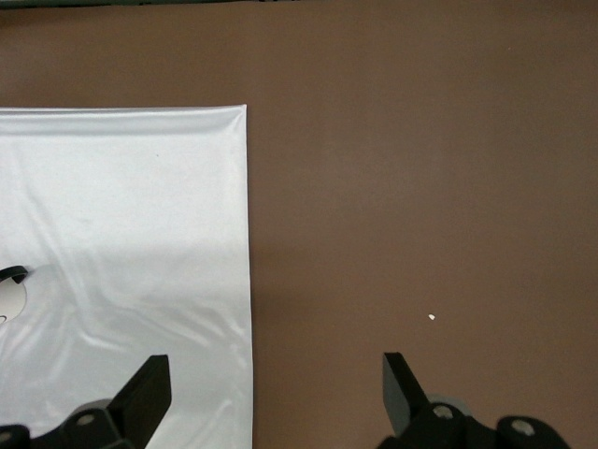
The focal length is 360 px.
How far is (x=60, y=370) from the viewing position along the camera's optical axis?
2.018 feet

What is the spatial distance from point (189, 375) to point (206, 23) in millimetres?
586

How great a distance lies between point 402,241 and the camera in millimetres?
600

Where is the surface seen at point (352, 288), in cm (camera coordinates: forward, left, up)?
(60.5, -8.6, -10.4)

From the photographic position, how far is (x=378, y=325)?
0.607 metres

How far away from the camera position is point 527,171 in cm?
59.1

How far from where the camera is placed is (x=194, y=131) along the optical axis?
592 millimetres

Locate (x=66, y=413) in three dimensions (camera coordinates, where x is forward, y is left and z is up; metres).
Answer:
(0.620, 0.406, -0.325)

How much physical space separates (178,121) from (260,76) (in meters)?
0.152

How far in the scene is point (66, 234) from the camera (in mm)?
602

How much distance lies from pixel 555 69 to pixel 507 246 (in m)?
0.297

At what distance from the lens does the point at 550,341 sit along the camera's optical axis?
604 mm

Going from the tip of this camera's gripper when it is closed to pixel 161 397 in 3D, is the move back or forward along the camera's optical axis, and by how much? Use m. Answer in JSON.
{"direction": "back", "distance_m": 0.024}

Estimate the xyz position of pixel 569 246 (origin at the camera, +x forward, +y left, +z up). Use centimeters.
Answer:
(59.6, -44.7, -3.4)

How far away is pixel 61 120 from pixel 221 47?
29.2cm

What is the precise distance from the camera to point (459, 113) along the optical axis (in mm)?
589

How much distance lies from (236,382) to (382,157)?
450 millimetres

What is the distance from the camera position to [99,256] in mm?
604

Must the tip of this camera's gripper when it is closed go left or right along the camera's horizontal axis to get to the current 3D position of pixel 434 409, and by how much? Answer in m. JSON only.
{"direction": "right", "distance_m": 0.050}

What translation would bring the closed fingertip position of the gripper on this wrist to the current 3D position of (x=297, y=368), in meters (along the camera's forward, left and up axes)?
(0.449, -0.004, -0.181)

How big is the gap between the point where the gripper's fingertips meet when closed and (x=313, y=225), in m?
0.442

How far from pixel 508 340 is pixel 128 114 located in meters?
0.738
